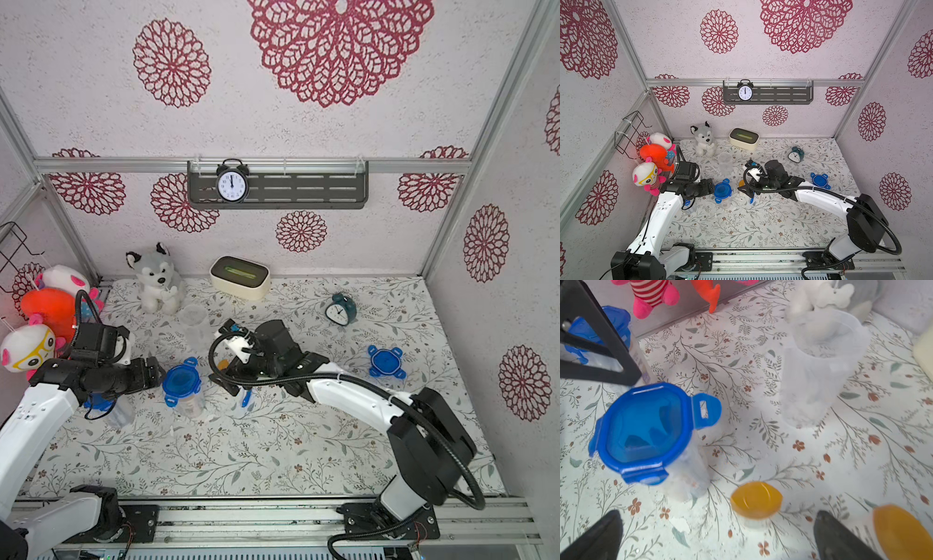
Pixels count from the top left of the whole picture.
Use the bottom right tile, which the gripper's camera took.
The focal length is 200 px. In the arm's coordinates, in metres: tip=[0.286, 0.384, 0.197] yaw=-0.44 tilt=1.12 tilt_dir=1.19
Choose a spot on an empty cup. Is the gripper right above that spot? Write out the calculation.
Empty cup: pixel (817, 366)
Spot straight below the gripper: (738, 551)
Gap right in the image ≈ 0.095 m
Gap up in the image ≈ 0.136 m
Image right, in the arm's axes = (cos(yaw), sin(yaw)) = (cos(-0.44), sin(-0.44)) = (0.905, -0.426)
Image up, in the arm's axes = (-sin(yaw), cos(yaw)) = (0.426, 0.905)
Move = gap right * image right + gap up * image up = 0.095 * (0.905, -0.426) + 0.136 * (0.426, 0.905) = (0.144, 0.083) m
Goal = tip + move = (0.286, 0.384) + (0.144, 0.083) = (0.430, 0.467) m
Length of the move = sqrt(0.144^2 + 0.083^2) = 0.166 m
Lined up (within 0.02 m)? 0.166 >= 0.02, so no
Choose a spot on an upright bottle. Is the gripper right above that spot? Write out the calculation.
Upright bottle: pixel (756, 504)
Spot straight below the gripper: (738, 551)
Gap right in the image ≈ 0.021 m
Gap up in the image ≈ 0.021 m
Image right, in the arm's axes = (cos(yaw), sin(yaw)) = (cos(-0.44), sin(-0.44)) = (0.905, -0.426)
Image up, in the arm's axes = (-sin(yaw), cos(yaw)) = (0.426, 0.905)
Move = gap right * image right + gap up * image up = 0.021 * (0.905, -0.426) + 0.021 * (0.426, 0.905) = (0.028, 0.010) m
Goal = tip + move = (0.286, 0.384) + (0.028, 0.010) = (0.314, 0.394) m
Length of the move = sqrt(0.028^2 + 0.010^2) = 0.030 m
Lined up (within 0.02 m)? 0.030 >= 0.02, so no
